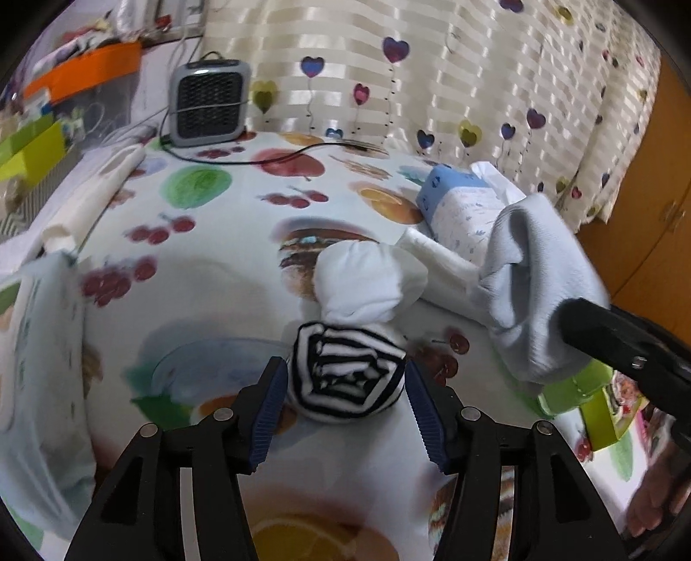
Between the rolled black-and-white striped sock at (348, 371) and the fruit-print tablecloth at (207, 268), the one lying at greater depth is the fruit-print tablecloth.
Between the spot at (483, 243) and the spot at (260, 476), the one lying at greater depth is the spot at (483, 243).
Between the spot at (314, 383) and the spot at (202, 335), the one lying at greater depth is the spot at (202, 335).
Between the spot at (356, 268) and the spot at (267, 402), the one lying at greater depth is the spot at (356, 268).
